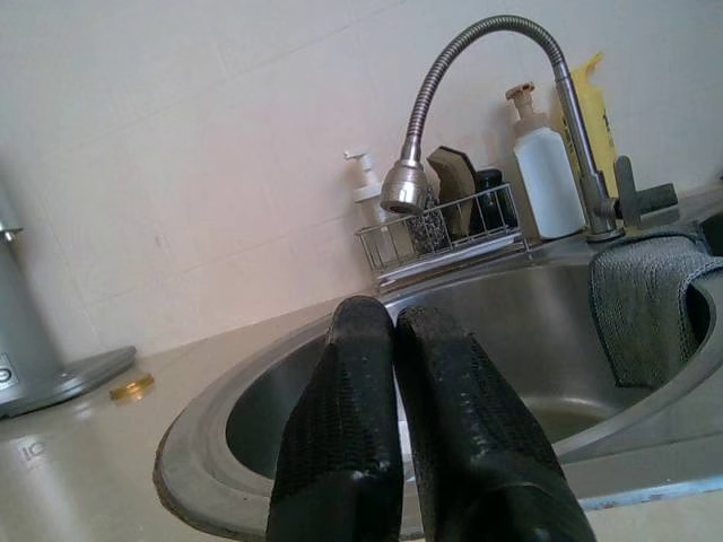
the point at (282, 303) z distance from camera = 704 mm
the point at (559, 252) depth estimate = 519 mm
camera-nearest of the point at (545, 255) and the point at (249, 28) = the point at (545, 255)
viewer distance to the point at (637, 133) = 585 mm
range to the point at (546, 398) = 508 mm
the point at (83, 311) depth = 758 mm
